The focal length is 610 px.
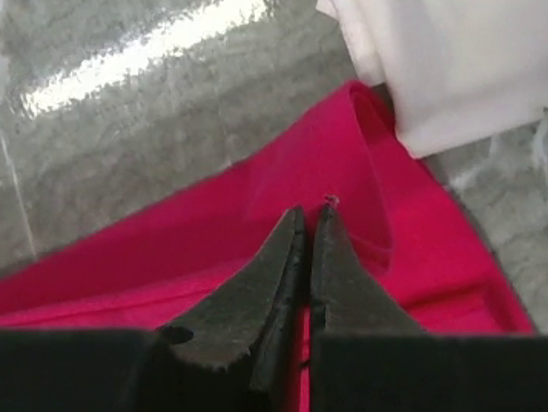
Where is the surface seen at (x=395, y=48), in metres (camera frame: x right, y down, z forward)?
(0.038, -0.049, 0.182)

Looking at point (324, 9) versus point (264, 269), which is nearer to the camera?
point (264, 269)

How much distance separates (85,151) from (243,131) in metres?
0.069

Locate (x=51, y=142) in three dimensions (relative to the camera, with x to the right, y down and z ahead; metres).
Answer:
(-0.092, -0.027, 0.259)

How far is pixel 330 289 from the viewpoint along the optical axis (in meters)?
0.095

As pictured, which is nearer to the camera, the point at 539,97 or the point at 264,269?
the point at 264,269

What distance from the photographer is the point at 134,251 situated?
0.253 meters

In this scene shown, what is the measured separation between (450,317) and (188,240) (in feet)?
0.345

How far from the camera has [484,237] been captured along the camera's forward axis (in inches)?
8.97

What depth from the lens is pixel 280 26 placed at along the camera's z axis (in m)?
0.216

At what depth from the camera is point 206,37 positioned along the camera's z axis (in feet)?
0.736

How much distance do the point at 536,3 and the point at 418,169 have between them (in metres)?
0.071

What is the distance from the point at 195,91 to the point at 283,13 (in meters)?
0.046

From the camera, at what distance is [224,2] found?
0.217 m

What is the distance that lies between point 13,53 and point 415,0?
163 millimetres

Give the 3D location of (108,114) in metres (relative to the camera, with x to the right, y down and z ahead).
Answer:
(-0.066, -0.037, 0.247)

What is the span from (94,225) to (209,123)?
73 millimetres

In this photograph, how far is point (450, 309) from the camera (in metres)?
0.231

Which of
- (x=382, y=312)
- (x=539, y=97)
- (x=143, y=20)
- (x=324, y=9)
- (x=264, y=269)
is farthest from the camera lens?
(x=143, y=20)

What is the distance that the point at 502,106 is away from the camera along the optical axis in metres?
0.188

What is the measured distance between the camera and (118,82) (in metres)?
0.241

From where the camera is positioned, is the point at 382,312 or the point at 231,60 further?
the point at 231,60

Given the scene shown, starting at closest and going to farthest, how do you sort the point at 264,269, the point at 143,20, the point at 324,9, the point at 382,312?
the point at 382,312, the point at 264,269, the point at 324,9, the point at 143,20
